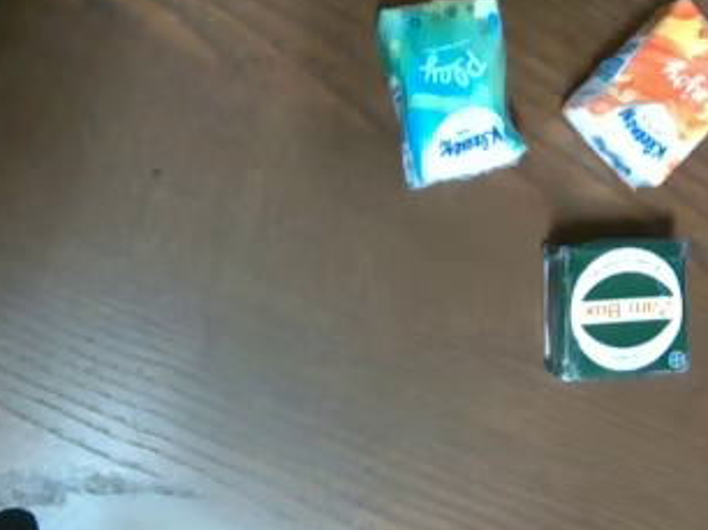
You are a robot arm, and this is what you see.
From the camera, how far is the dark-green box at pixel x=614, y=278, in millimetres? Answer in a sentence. The distance between the lens and the dark-green box at pixel x=614, y=278 is 340 mm.
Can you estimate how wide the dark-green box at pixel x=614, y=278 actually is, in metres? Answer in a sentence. The real-world width of the dark-green box at pixel x=614, y=278 is close to 0.065 m.
